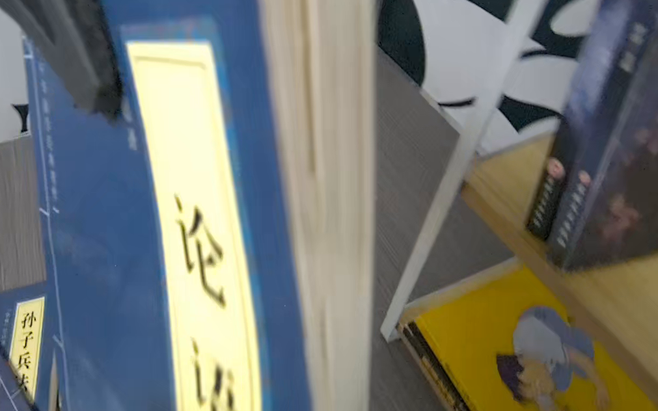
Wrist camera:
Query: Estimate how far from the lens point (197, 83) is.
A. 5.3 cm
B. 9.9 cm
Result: A
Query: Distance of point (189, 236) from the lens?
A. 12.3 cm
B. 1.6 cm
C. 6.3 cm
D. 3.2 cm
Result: C
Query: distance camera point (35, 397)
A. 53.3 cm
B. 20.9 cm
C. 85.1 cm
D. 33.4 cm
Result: D
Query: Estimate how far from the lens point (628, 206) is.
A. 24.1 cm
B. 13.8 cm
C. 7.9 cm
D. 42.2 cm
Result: A
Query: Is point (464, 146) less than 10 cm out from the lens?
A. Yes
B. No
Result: B
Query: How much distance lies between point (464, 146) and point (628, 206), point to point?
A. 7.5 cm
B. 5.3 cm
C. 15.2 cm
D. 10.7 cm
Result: A
